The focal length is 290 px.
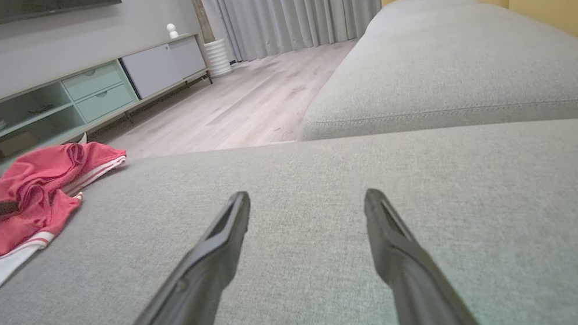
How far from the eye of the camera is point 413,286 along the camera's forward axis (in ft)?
0.21

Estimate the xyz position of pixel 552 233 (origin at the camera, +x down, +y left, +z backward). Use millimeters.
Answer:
(38, -142, -143)

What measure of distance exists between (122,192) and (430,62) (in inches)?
21.40

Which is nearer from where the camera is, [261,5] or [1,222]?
[1,222]

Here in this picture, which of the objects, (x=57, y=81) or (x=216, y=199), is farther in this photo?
(x=57, y=81)

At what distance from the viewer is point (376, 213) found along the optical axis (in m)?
0.09

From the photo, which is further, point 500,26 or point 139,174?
point 500,26

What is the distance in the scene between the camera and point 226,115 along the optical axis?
190.6 centimetres

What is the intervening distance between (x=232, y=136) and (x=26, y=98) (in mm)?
1339

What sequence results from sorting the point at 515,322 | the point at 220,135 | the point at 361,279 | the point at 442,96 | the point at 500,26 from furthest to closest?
the point at 220,135
the point at 500,26
the point at 442,96
the point at 361,279
the point at 515,322

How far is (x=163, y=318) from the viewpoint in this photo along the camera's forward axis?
6.1cm

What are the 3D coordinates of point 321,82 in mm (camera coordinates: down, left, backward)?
(-557, -228, -2027)

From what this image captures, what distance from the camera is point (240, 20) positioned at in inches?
144.83

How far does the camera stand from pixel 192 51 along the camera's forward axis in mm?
2771

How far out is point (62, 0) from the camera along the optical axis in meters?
2.02

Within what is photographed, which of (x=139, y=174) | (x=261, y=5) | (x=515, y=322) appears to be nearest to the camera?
(x=515, y=322)

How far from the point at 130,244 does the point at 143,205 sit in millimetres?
64

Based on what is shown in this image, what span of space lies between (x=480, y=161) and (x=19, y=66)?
8.319 ft

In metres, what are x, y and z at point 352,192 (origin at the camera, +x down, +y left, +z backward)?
(0.023, -0.049, -0.221)

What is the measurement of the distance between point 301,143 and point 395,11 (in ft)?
4.86

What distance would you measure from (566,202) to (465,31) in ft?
2.15

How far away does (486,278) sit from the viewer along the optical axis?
5.18 inches

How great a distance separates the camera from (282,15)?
3.50 metres
